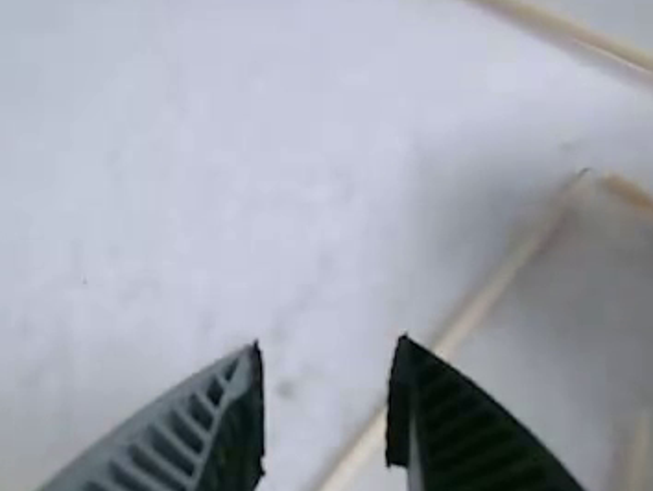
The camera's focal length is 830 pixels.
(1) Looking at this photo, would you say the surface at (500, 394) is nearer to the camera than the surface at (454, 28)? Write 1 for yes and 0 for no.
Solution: 1
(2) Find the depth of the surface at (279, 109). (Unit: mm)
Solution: 272 mm
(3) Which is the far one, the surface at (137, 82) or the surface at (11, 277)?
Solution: The surface at (137, 82)
